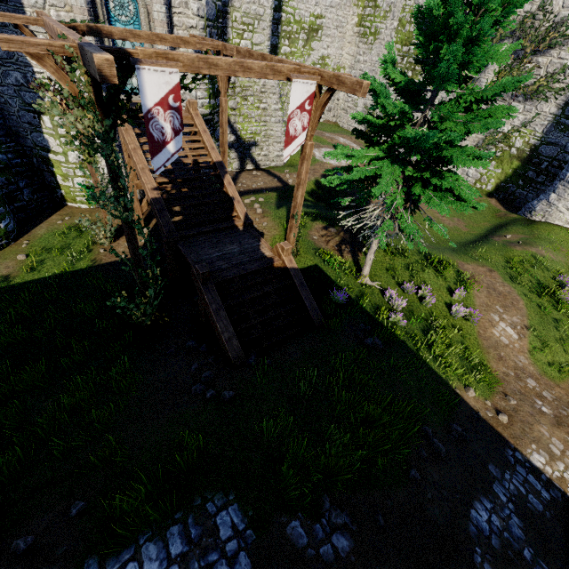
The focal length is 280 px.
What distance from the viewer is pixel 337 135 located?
29.7 meters

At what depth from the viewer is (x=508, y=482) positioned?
6.98 metres

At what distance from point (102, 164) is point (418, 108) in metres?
14.6

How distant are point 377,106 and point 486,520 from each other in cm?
1037

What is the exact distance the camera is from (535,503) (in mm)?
6801

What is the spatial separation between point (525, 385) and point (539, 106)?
850 inches

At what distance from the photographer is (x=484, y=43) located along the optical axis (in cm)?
679

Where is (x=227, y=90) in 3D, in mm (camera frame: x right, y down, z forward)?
(-2529, -8567, 12547)

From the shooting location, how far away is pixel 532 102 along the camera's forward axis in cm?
2062

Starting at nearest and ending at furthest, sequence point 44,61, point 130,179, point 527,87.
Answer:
1. point 44,61
2. point 130,179
3. point 527,87

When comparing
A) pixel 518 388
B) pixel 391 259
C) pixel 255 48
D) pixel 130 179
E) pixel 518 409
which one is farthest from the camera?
pixel 255 48

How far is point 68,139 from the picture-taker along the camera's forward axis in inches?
520

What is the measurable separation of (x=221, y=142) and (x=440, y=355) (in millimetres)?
13288

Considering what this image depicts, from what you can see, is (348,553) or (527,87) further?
(527,87)

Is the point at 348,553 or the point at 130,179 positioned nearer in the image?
the point at 348,553

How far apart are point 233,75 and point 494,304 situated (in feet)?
43.8

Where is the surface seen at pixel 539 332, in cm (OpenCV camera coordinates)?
(1068, 199, 1193)

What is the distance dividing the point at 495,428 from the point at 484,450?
139cm

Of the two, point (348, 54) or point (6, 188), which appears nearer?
point (6, 188)

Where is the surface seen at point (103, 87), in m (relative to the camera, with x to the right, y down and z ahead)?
(-7.86, -8.56, 12.37)

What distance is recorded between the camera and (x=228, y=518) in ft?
14.4

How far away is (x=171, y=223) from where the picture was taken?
1022 centimetres

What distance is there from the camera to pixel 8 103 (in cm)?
1248
